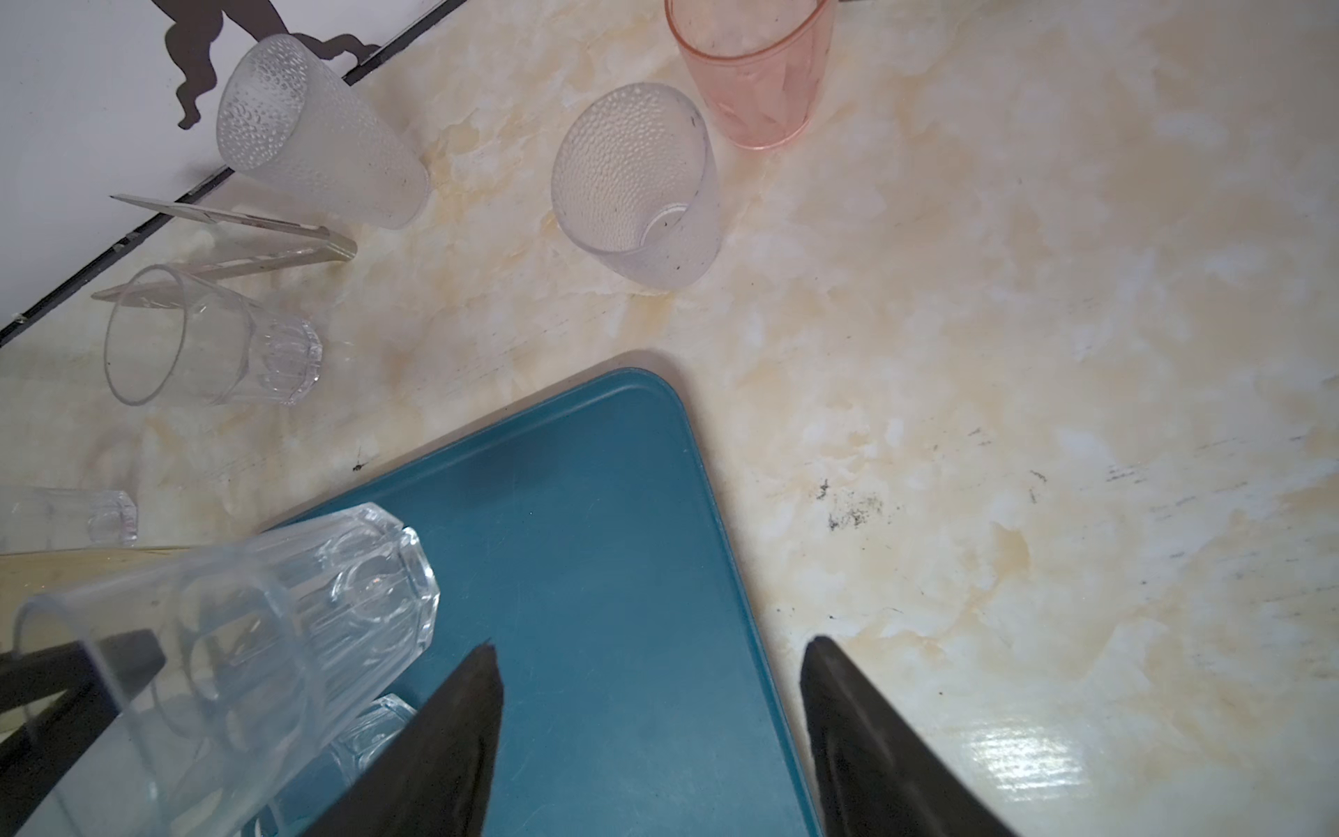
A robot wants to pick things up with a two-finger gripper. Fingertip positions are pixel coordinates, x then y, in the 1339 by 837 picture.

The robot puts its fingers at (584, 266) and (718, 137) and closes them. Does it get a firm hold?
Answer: Yes

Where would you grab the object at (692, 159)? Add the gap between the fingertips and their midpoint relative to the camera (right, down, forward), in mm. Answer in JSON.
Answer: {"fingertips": [[577, 262], [725, 139]], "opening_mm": 90, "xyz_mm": [-2, -92, 231]}

